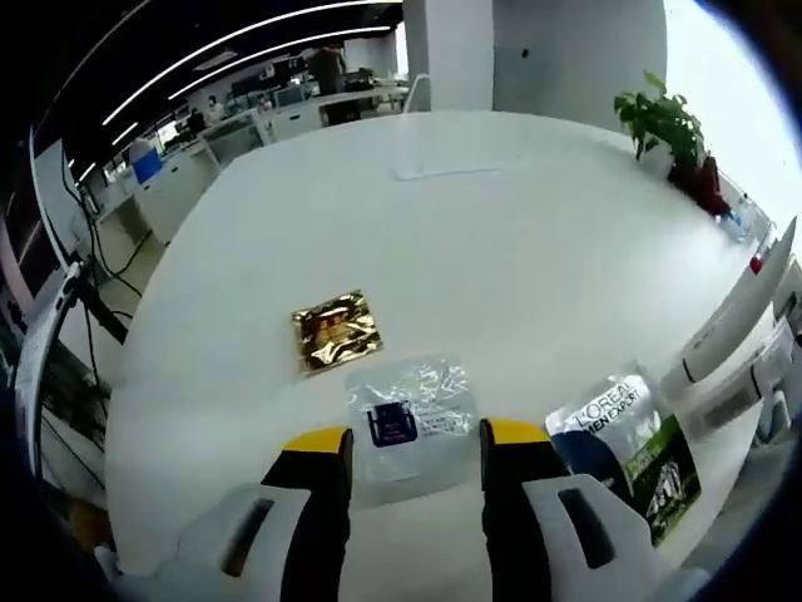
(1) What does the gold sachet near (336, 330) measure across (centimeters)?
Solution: Approximately 6.4 centimeters.
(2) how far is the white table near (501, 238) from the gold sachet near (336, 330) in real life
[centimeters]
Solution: About 18.8 centimeters, straight-line.
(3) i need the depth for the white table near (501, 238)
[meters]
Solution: The white table near (501, 238) sits about 0.262 meters away.
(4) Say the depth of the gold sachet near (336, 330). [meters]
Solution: Around 0.200 meters.
